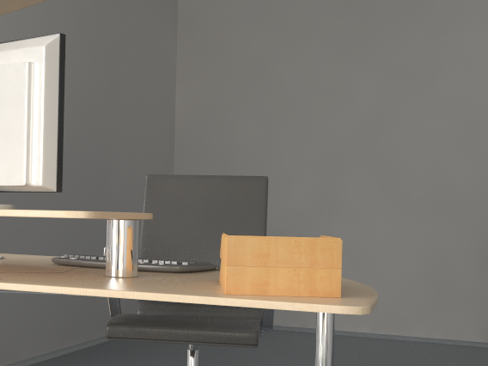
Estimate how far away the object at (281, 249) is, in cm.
164.2
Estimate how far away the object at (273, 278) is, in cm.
164.2
